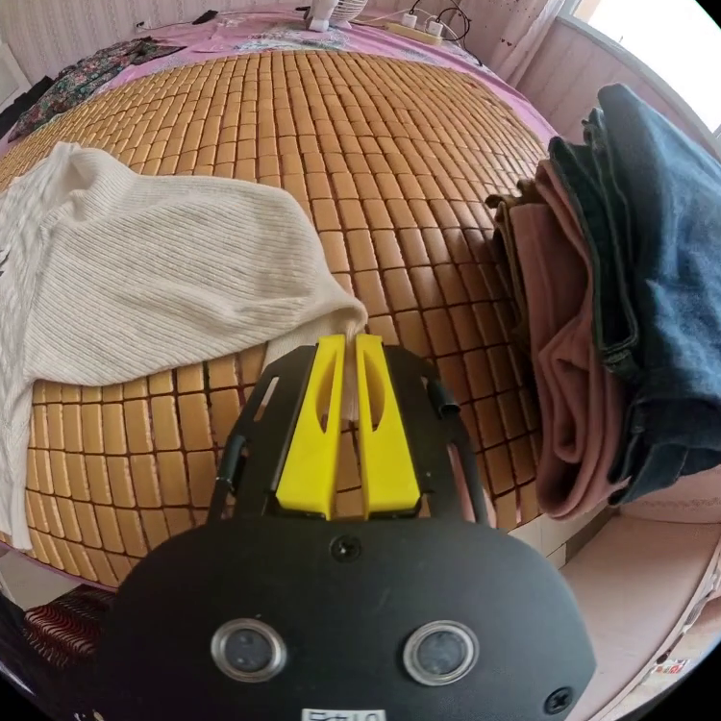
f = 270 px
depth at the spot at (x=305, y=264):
18.1 centimeters.
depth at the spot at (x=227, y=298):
17.3 centimeters.
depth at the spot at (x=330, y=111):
25.8 centimeters.
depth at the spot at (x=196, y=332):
16.5 centimeters.
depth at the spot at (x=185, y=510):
14.4 centimeters.
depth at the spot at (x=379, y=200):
22.8 centimeters.
